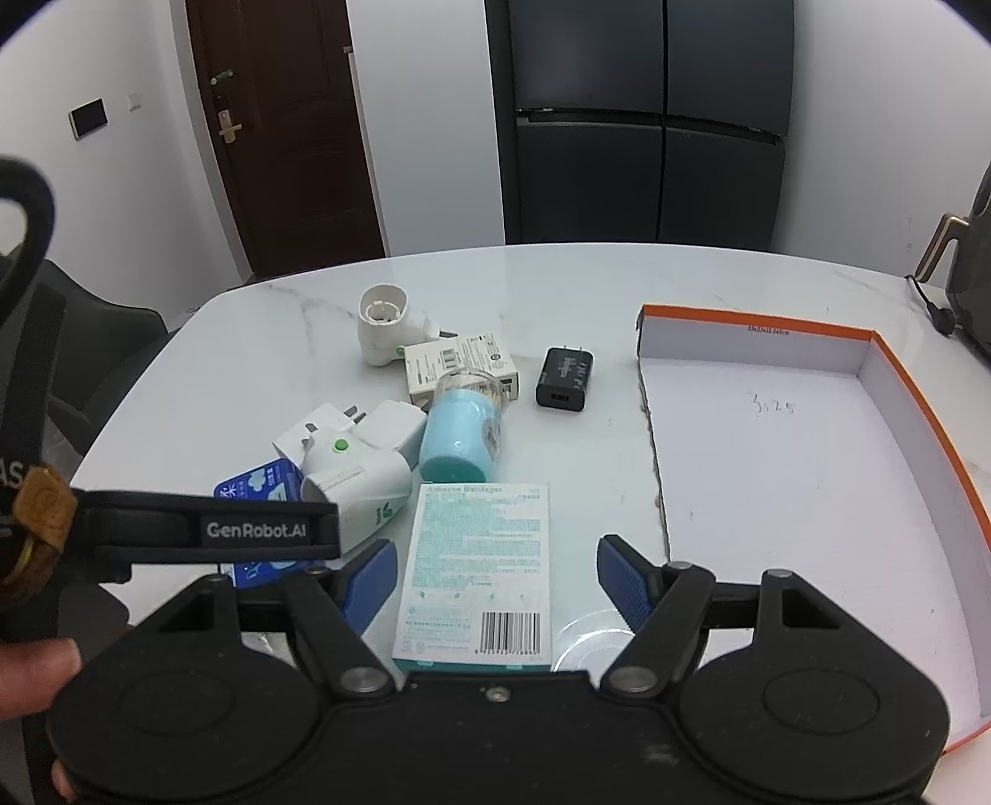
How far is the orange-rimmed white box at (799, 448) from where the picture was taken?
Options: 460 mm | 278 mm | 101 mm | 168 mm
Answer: 278 mm
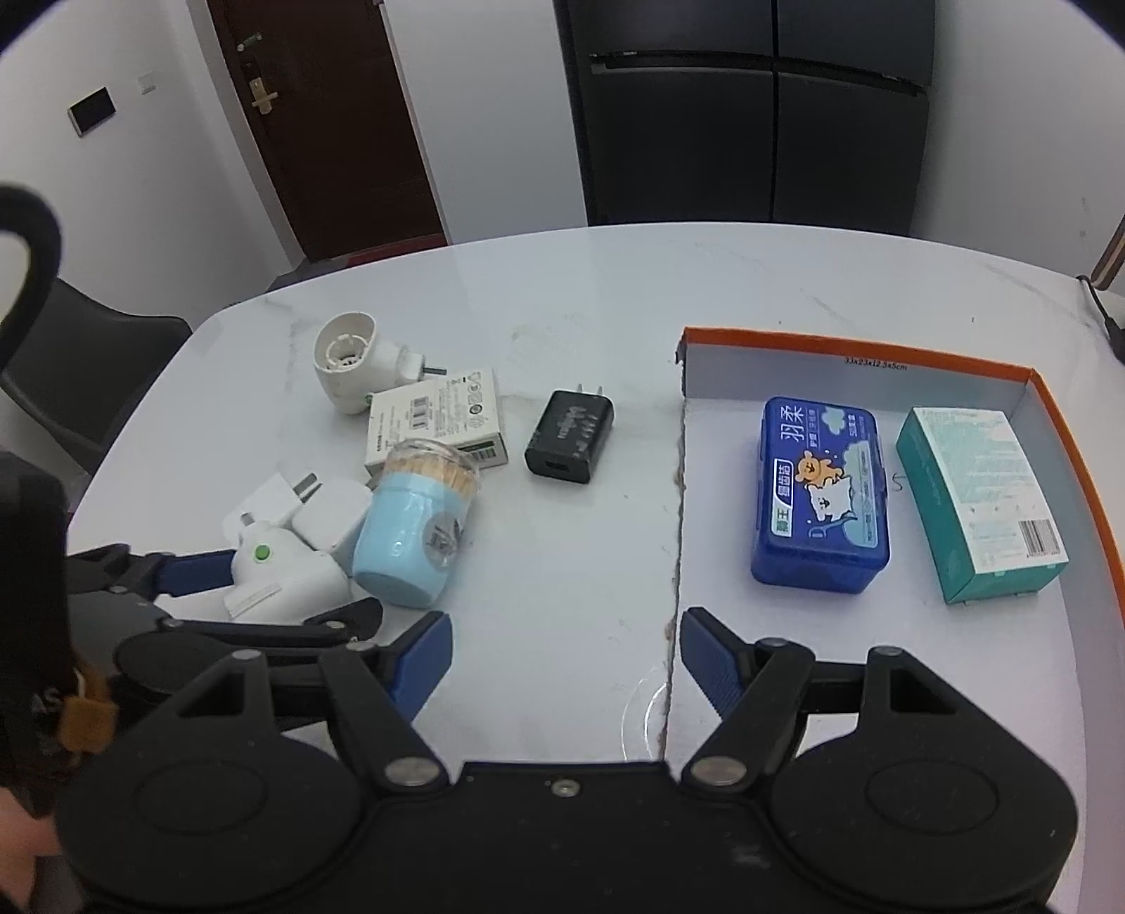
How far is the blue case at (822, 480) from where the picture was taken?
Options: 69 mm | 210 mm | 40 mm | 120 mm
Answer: 210 mm
